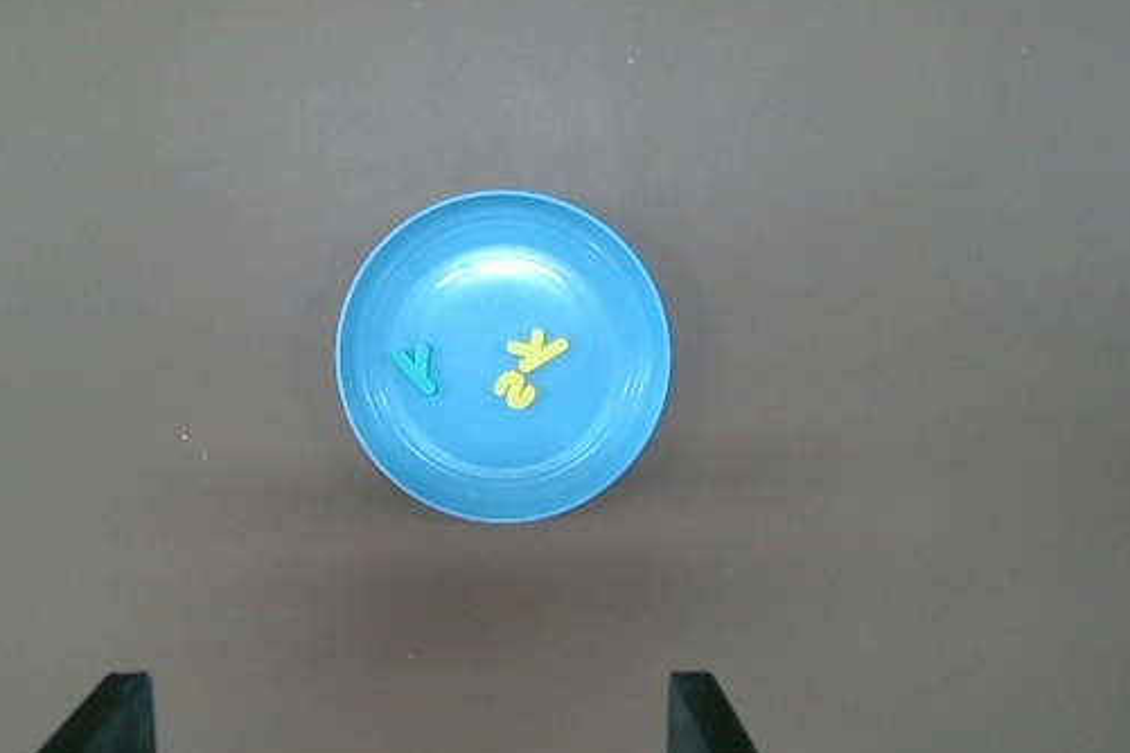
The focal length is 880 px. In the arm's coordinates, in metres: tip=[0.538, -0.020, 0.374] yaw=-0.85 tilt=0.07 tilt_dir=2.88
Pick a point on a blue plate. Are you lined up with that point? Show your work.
Blue plate: pixel (504, 352)
Spot straight below the gripper: (488, 385)
Error right in the picture ≈ 0.010 m
Error up in the picture ≈ 0.020 m
Picture right, in the arm's axes = (cos(yaw), sin(yaw)) = (cos(-0.85), sin(-0.85)) = (0.660, -0.751)
Picture up, in the arm's axes = (-sin(yaw), cos(yaw)) = (0.751, 0.660)
Move = error right × picture right + error up × picture up = 0.010 × (0.660, -0.751) + 0.020 × (0.751, 0.660) = (0.022, 0.006) m
Goal = tip + move = (0.538, -0.020) + (0.022, 0.006) = (0.560, -0.014) m
Distance to move = √(0.022² + 0.006²) = 0.023 m
Lined up (within 0.02 m)? 0.023 ≥ 0.02, so no
